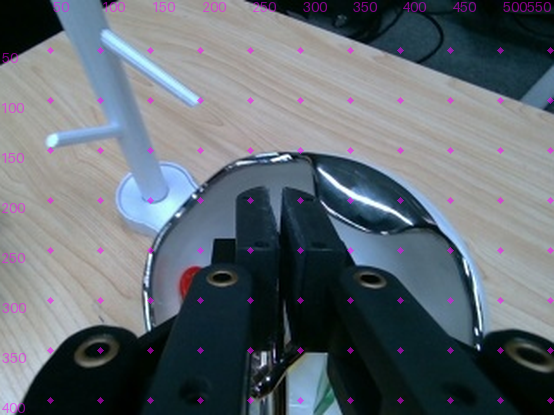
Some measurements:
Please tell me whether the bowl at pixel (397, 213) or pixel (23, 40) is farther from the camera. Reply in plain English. It would be pixel (23, 40).
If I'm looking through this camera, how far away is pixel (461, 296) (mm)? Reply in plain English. It's roughly 134 millimetres from the lens.
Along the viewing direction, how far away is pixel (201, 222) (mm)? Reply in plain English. Looks like 178 millimetres.
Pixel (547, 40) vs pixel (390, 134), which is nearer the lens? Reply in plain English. Closer: pixel (390, 134)
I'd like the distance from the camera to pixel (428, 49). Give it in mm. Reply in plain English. The depth is 1473 millimetres.
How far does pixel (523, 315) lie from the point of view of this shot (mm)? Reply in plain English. 231 millimetres, roughly.
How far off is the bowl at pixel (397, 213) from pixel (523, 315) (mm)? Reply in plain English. roughly 154 millimetres
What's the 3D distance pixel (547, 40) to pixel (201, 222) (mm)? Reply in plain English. Just about 1767 millimetres.
